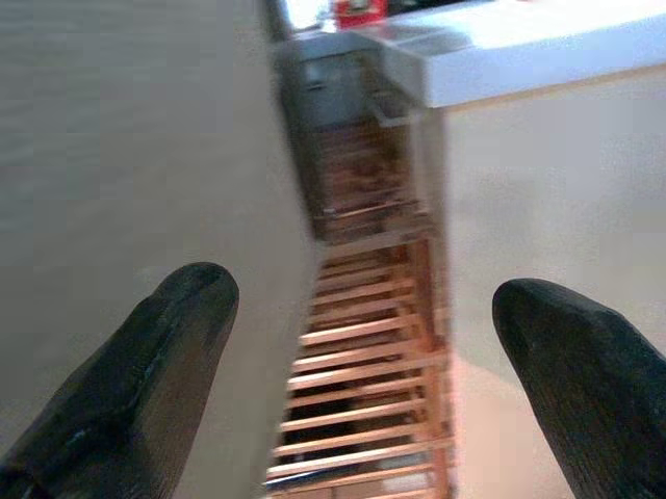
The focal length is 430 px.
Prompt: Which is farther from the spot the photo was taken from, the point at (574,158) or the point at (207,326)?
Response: My answer is the point at (574,158).

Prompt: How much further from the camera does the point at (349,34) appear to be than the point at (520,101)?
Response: The point at (349,34) sits 491 millimetres further back.

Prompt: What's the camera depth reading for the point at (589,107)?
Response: 342 millimetres.

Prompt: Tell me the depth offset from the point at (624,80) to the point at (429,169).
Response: The point at (429,169) sits 82 millimetres further back.

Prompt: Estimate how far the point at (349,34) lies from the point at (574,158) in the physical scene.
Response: It's about 600 millimetres.

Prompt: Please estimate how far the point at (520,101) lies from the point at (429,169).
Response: The distance is about 103 millimetres.

